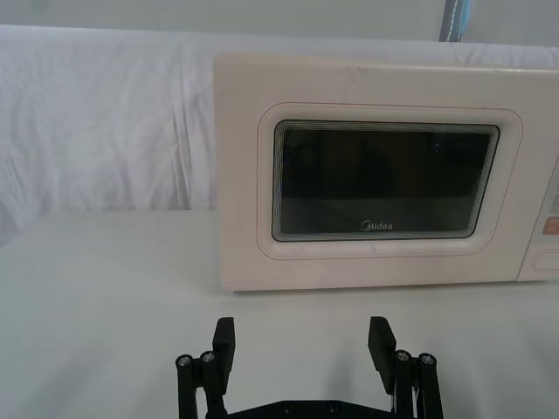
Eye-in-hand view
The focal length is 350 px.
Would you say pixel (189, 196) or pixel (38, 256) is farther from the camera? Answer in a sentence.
Pixel (189, 196) is the more distant one.
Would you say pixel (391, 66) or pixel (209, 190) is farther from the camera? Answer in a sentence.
Pixel (209, 190) is the more distant one.
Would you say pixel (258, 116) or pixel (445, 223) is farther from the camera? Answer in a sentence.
Pixel (445, 223) is the more distant one.
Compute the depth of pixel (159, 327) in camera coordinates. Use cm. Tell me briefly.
34.3cm, roughly.
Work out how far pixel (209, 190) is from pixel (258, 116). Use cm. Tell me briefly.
Looks like 39.3cm.
